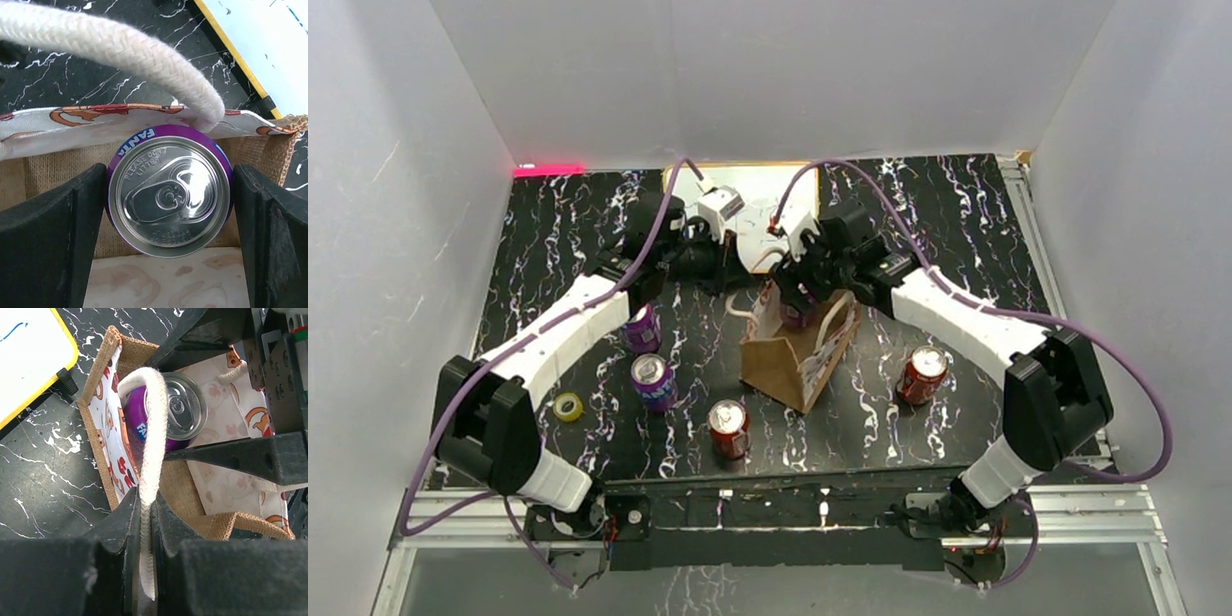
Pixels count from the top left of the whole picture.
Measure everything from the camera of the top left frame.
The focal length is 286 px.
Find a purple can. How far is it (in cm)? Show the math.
Position in the image: (169, 206)
Endpoints: (169, 125), (169, 256)
Span in pixels = 256 - 125 = 131 px
Actual span ≈ 5.9 cm
Distance = focal length * actual span / span in pixels = 286 * 5.9 / 131 = 12.9 cm
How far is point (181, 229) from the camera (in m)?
0.13
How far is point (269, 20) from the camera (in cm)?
24.6
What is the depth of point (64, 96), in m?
0.28
